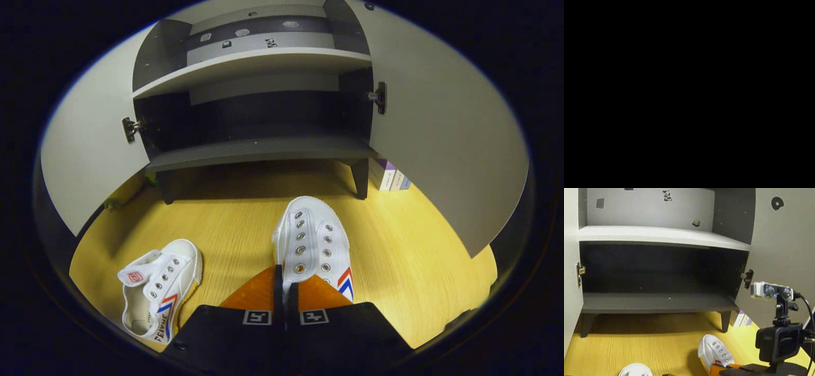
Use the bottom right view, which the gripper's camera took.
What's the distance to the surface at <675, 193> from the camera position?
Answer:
About 0.618 m from the camera.
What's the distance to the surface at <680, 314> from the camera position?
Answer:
About 0.657 m from the camera.
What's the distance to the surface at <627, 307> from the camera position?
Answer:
About 0.427 m from the camera.
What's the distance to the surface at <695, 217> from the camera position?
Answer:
About 0.681 m from the camera.
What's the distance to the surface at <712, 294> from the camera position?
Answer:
About 0.594 m from the camera.
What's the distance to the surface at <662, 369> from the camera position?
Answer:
About 0.407 m from the camera.
